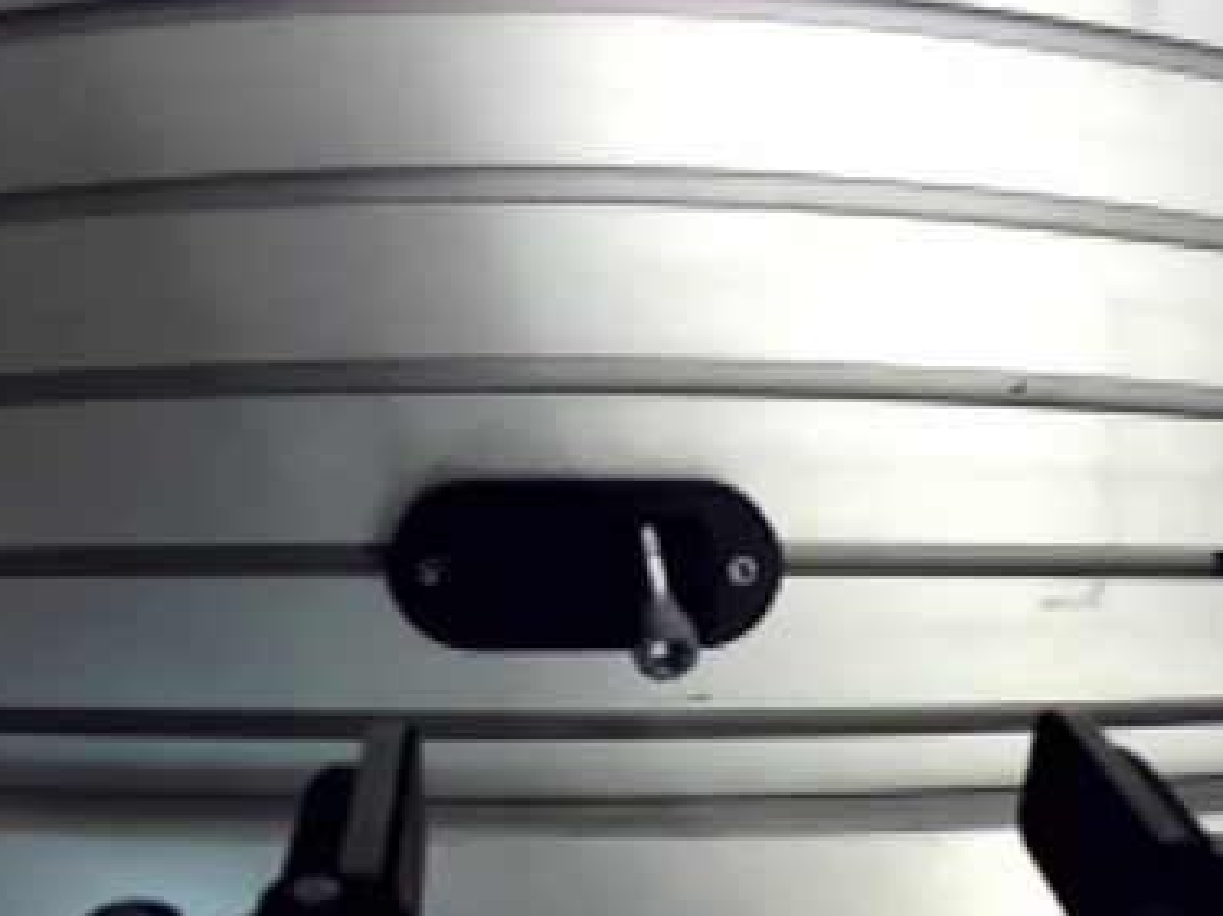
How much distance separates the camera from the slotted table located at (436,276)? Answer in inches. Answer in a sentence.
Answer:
In camera coordinates, the slotted table located at (436,276) has a depth of 12.3 inches.
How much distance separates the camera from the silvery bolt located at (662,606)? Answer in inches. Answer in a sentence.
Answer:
In camera coordinates, the silvery bolt located at (662,606) has a depth of 11.7 inches.
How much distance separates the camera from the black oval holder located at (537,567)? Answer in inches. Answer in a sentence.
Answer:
In camera coordinates, the black oval holder located at (537,567) has a depth of 12.7 inches.
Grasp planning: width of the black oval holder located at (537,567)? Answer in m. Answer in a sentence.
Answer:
A gripper closing on the black oval holder located at (537,567) needs an opening of about 0.044 meters.
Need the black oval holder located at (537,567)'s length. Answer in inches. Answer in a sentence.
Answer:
The maximum extent of the black oval holder located at (537,567) is roughly 4.1 inches.
